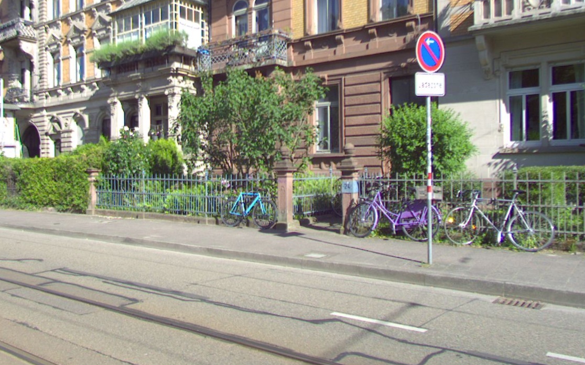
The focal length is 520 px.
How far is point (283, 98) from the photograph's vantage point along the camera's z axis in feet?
45.0

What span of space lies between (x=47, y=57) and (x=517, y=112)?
23465mm

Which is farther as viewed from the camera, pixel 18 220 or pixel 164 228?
pixel 18 220

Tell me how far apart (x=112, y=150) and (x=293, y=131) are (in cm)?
650

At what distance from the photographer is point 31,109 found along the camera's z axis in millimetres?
27620

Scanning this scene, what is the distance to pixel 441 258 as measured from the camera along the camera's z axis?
8.74 m

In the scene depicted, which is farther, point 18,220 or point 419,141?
point 18,220

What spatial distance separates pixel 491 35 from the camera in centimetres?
1546

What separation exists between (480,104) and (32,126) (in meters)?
23.6

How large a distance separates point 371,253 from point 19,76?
2750 centimetres

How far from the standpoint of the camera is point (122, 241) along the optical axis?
11355 millimetres

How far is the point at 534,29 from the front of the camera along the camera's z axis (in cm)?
1490

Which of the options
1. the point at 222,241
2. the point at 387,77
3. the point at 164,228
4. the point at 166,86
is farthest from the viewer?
the point at 166,86

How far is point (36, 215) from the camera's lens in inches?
661

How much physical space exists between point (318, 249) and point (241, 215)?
11.4 feet

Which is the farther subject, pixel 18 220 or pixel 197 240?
pixel 18 220

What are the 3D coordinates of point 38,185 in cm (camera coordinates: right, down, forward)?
(-907, 13, 1753)

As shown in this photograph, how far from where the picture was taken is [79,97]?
1017 inches

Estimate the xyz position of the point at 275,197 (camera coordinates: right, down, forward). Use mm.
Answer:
(-476, 373, 13956)

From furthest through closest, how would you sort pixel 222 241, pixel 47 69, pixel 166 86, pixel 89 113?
pixel 47 69 > pixel 89 113 > pixel 166 86 > pixel 222 241

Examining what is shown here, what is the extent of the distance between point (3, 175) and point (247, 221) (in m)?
12.1

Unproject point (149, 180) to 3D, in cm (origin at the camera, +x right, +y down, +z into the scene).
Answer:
(-413, -5, 1465)

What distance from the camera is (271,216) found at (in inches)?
514
